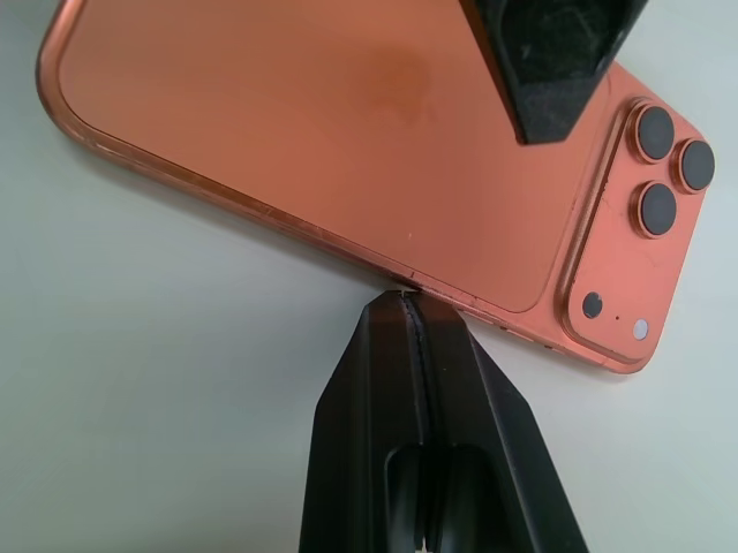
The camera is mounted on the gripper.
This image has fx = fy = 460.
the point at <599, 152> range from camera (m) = 0.12
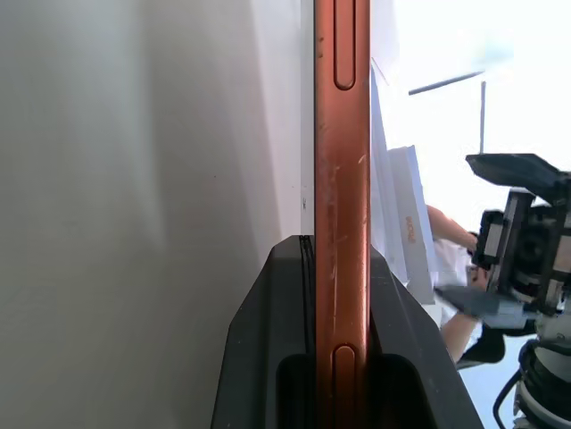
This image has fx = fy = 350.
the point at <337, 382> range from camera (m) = 0.06
